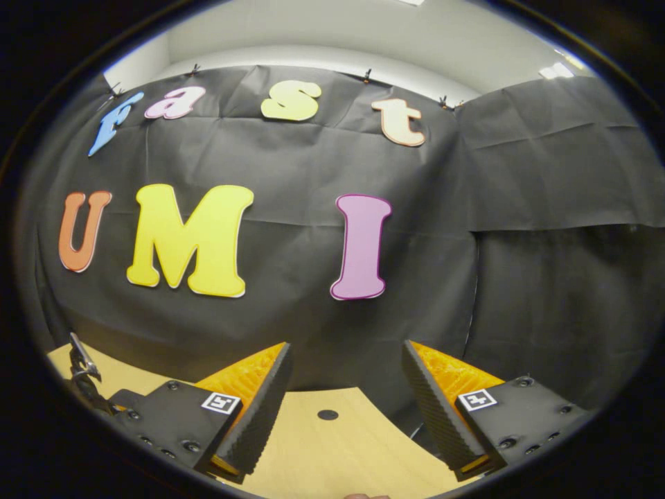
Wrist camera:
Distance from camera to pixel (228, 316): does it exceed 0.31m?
yes
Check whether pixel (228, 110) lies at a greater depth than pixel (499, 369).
yes
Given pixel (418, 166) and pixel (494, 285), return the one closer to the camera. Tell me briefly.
Going with pixel (494, 285).
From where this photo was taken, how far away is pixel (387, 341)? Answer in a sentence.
The depth is 0.618m.
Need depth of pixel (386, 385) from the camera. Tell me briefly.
Maybe 0.610m.
